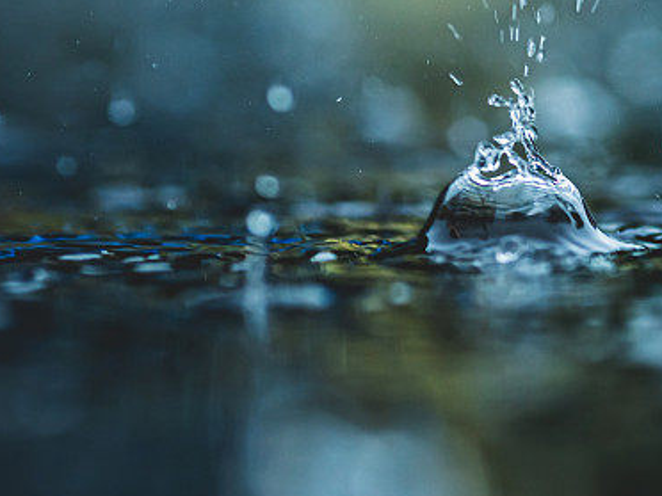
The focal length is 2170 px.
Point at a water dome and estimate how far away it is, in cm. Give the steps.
Location: (513, 196)
Opposite edges: (451, 184), (630, 246)
Size in pixels = √((630 - 451)² + (246 - 184)²) = 189 px
Real size ≈ 1.9 cm
Distance from the camera = focal length × real size / size in pixels = 2170 × 1.9 / 189 = 21.8 cm
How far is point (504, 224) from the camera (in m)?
0.214
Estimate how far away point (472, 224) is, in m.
0.215
